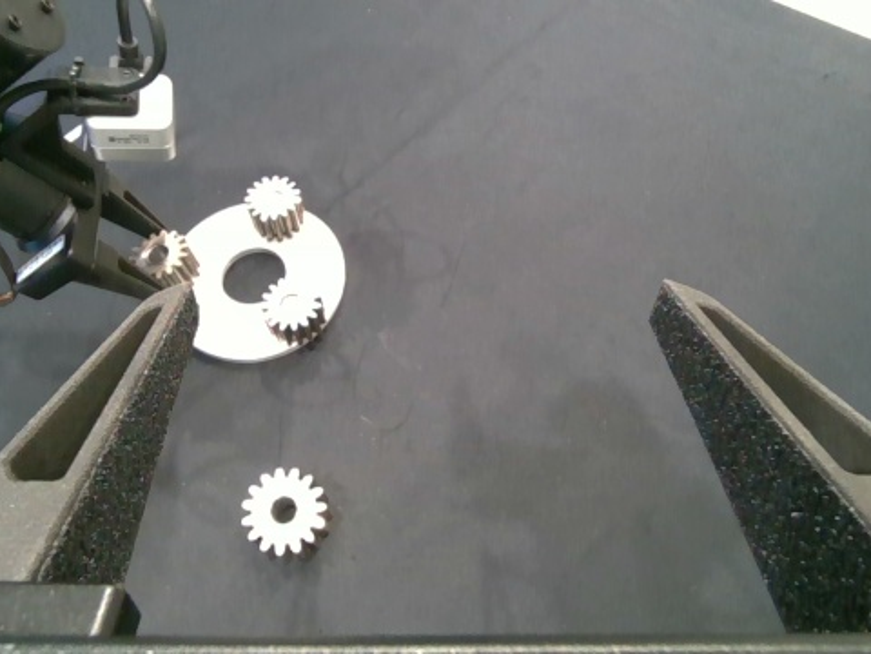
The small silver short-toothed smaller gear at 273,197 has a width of 3.9 cm.
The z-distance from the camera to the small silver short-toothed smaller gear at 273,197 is 44.7 cm.
